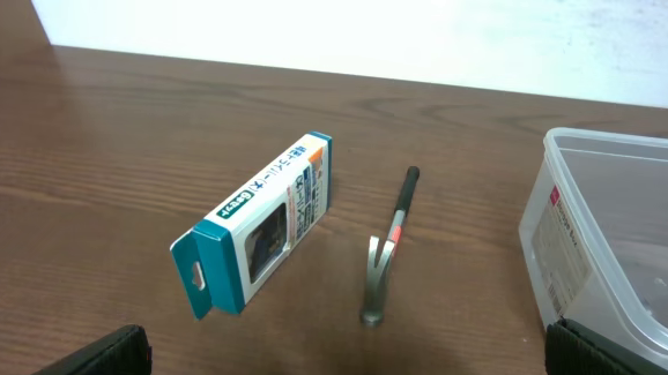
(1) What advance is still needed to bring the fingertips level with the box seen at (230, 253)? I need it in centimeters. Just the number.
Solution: 12.0
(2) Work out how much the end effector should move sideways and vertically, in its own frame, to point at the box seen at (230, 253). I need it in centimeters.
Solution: left: 7.7; down: 5.1
